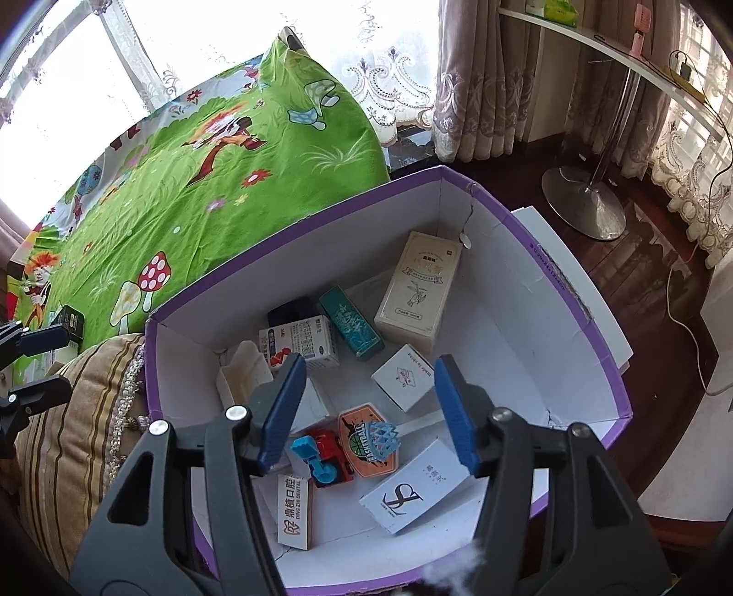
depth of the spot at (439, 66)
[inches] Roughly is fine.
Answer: 28 inches.
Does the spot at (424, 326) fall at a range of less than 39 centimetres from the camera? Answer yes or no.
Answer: Yes.
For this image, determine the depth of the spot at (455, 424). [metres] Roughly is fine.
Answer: 0.08 metres.
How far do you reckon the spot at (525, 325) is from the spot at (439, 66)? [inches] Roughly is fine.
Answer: 35 inches.
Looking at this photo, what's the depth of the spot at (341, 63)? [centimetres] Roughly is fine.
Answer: 66 centimetres.
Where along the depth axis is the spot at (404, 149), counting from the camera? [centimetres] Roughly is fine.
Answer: 106 centimetres.
